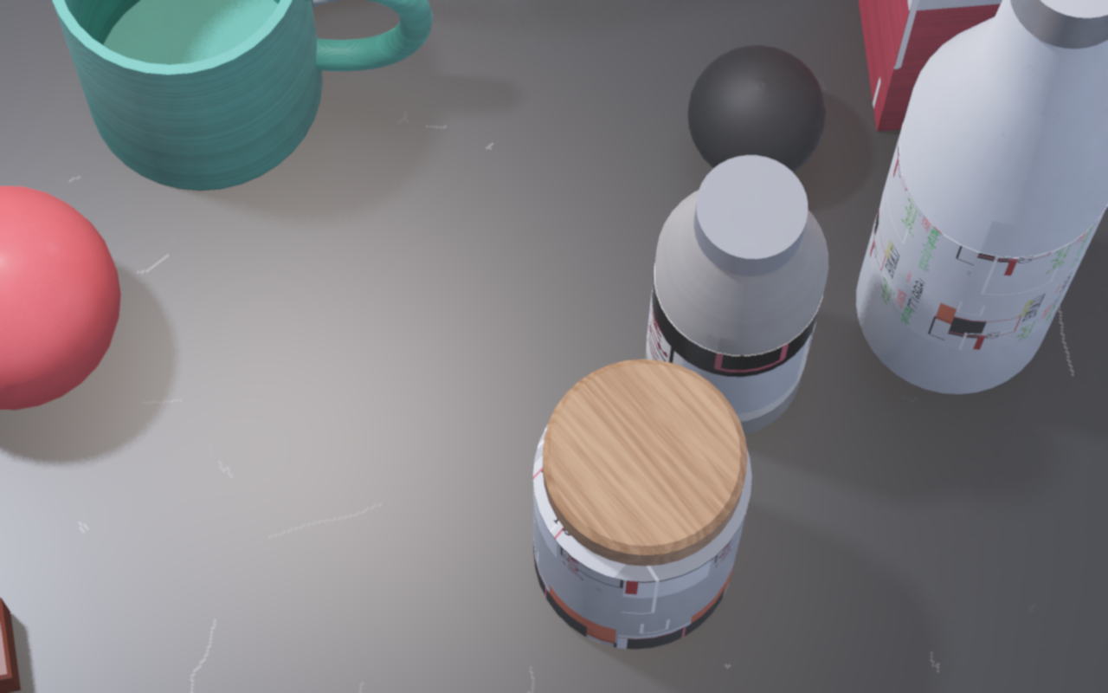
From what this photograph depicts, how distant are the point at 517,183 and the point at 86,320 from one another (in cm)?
14.9

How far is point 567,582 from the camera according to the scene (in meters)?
0.83

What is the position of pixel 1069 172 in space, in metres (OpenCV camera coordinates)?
(0.133, -0.045, 0.763)

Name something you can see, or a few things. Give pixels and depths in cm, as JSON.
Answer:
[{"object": "bottle", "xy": [740, 286], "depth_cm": 80.3}, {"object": "ball", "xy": [756, 107], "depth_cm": 89.2}]

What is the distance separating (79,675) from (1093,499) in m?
0.31

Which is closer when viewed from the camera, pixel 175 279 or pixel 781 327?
pixel 781 327

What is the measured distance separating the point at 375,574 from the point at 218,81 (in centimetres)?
15.5

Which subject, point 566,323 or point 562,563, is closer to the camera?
point 562,563

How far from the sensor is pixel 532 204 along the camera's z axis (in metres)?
0.93

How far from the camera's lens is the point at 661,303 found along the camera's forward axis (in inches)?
32.81

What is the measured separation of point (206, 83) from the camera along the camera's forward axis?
0.85 meters

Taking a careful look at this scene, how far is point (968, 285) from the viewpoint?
821mm

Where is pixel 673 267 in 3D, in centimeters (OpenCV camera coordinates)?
(3.3, -2.2, 81.7)

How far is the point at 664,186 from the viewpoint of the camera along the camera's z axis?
3.047ft

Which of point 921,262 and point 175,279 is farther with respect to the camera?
point 175,279

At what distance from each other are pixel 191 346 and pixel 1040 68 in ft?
1.00

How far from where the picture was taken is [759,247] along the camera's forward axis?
0.79 meters

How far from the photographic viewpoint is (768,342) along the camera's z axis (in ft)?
2.70
